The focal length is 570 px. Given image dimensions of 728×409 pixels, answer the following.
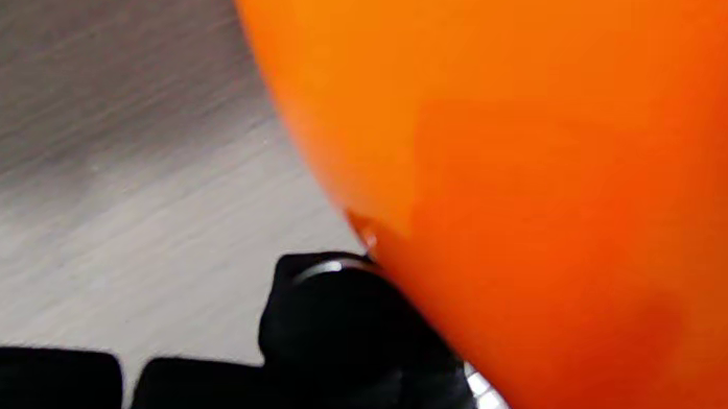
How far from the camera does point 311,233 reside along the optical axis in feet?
0.71

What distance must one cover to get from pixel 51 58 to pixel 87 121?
0.68 inches

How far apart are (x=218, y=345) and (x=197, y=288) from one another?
49 mm

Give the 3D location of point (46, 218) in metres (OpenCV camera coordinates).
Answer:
(-0.077, 0.003, 0.129)

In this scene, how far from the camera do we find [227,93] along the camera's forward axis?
0.468ft

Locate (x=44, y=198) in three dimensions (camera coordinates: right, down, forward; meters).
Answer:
(-0.075, -0.002, 0.125)

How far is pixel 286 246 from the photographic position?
212 mm

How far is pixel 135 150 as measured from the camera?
0.13 m

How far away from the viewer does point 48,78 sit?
10.8 cm

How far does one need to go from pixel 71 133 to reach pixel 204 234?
0.205 feet

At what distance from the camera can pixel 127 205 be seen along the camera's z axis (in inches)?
5.67

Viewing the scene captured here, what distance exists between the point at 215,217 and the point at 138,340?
0.06 metres

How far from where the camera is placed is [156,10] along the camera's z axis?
115 mm

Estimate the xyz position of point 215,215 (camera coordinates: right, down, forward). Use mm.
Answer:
(-46, 3, 171)

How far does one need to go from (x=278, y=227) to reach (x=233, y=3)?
8.8cm

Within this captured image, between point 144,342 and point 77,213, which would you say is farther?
point 144,342

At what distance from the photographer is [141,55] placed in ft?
0.39

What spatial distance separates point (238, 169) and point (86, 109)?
0.05m

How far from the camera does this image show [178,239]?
0.548 ft
